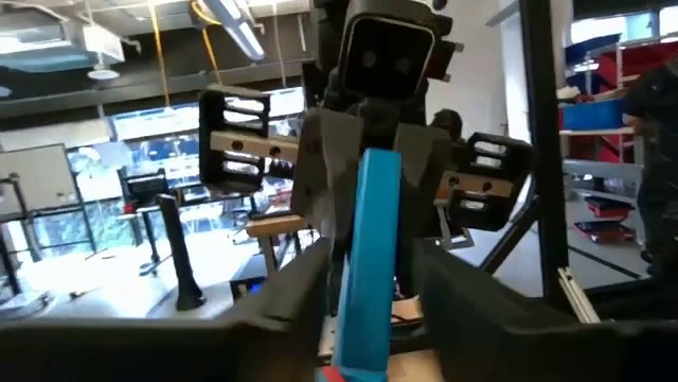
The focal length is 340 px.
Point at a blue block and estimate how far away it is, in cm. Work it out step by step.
Location: (366, 298)
Edge pixels: (351, 259), (394, 263)
Apparent size = sqrt((394 - 351)^2 + (263 - 259)^2) = 43 px
Real size ≈ 1.4 cm
Depth = focal length * real size / apparent size = 340 * 1.4 / 43 = 11.1 cm
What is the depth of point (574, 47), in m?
4.024
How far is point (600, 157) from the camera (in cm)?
335.3
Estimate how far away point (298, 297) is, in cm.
6.6
